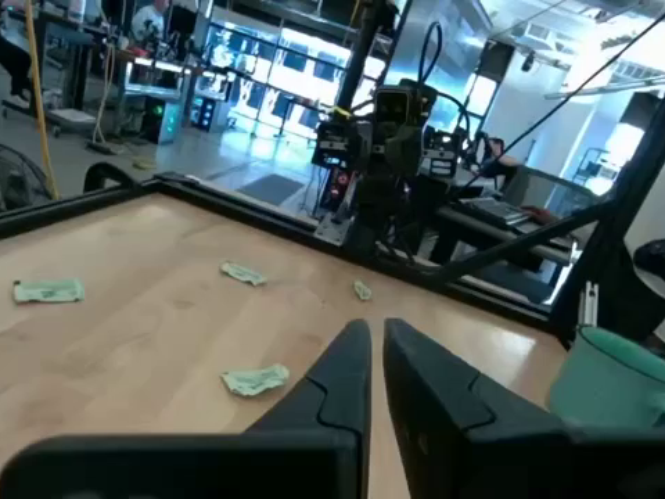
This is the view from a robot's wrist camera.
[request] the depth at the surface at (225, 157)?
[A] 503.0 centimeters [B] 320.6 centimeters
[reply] [A]
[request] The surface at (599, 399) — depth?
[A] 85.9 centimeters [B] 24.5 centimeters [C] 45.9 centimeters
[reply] [C]
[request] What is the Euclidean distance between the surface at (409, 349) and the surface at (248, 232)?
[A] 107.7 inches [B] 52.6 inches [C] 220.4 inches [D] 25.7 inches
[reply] [D]
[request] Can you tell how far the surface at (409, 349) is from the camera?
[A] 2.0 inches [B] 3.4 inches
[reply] [B]
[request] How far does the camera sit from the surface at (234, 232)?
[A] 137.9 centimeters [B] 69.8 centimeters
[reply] [B]
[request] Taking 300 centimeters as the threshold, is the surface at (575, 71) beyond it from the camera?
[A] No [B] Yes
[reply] [B]
